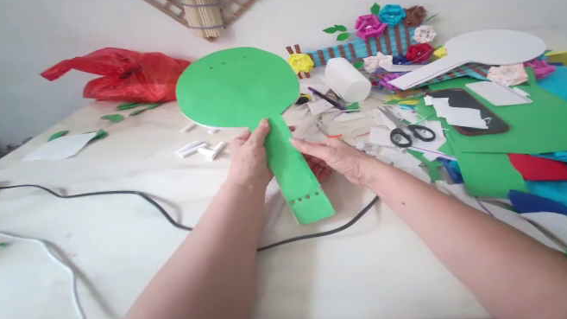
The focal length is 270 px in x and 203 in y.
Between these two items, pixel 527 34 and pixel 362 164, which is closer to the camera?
pixel 362 164

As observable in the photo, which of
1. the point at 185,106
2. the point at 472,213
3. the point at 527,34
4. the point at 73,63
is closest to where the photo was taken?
the point at 472,213

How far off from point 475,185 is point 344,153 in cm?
18.8

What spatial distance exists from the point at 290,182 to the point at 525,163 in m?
0.32

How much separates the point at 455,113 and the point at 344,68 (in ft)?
0.94

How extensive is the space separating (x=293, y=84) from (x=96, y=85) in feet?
1.82

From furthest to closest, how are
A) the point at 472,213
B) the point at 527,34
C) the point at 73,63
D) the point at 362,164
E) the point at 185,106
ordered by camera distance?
1. the point at 73,63
2. the point at 527,34
3. the point at 185,106
4. the point at 362,164
5. the point at 472,213

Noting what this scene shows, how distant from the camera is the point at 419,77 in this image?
0.52 meters

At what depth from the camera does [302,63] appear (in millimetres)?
662

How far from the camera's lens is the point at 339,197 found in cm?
37.3

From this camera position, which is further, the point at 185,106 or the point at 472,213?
the point at 185,106

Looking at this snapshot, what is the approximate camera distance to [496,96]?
1.482 ft

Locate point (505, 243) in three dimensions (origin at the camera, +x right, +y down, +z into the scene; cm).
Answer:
(18.4, 9.1, 22.6)

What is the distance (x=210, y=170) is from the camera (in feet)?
1.48

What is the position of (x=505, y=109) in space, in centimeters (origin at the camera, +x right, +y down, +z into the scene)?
(38.7, -10.9, 41.8)

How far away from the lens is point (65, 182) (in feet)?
1.56

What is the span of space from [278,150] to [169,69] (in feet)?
1.53

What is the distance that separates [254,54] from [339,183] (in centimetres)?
30.5

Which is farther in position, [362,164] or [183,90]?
[183,90]

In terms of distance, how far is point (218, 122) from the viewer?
40.1cm

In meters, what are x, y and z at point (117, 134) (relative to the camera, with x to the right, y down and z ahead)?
(-0.329, -0.070, 0.581)

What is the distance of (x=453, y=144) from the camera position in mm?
394

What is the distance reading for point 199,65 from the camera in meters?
0.44
